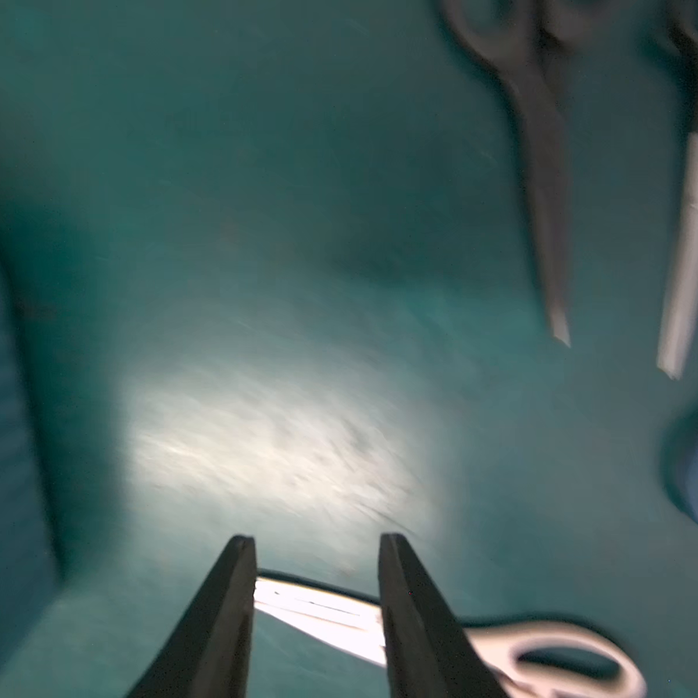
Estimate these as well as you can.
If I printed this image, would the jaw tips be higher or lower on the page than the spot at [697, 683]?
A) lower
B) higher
B)
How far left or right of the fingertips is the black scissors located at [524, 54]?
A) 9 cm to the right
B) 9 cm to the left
A)
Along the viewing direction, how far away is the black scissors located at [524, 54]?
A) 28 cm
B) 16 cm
B)
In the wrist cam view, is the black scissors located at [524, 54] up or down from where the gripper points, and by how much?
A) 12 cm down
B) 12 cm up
B)
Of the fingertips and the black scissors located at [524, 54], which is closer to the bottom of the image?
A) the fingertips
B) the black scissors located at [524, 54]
A)
